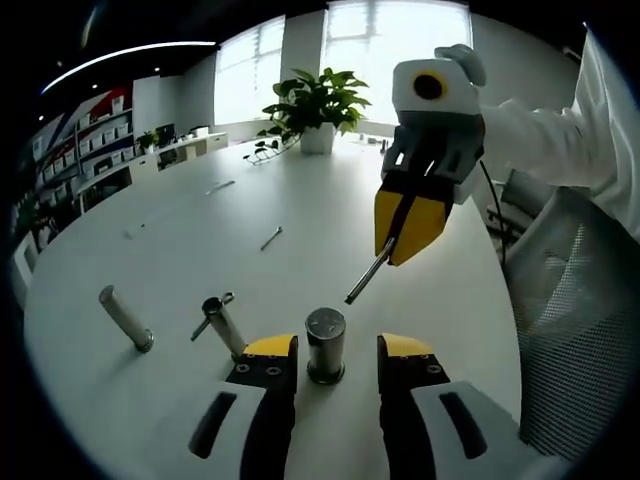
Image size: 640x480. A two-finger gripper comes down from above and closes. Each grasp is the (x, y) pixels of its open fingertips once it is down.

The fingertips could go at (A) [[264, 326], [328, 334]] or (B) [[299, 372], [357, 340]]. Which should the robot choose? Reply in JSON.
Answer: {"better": "B", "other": "finger_hits_object"}

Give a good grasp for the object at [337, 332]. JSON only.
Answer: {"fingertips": [[290, 349], [359, 352]]}

